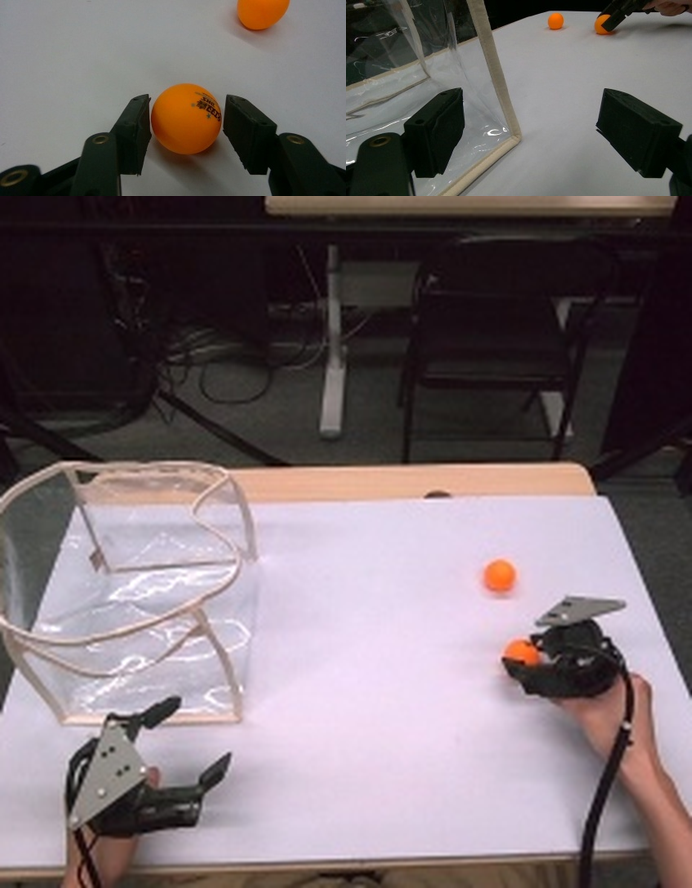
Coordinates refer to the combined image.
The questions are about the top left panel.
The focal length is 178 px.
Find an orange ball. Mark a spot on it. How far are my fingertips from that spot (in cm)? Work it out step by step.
Where the fingertips would meet: pixel (186, 108), depth ≈ 11.2 cm
Orange ball: pixel (186, 118), depth ≈ 8.0 cm
Ahead = object depth - fingertip depth = 8.0 - 11.2 = -3.2 cm
Right of the fingertips ≈ -0.3 cm
Down from the fingertips ≈ 0.3 cm
Straight-line distance = sqrt(ahead^2 + right^2 + down^2) = sqrt((-3.2)^2 + (-0.3)^2 + 0.3^2) = 3.2 cm
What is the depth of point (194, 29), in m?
0.159
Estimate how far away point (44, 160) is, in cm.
10.7
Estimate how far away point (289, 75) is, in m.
0.142
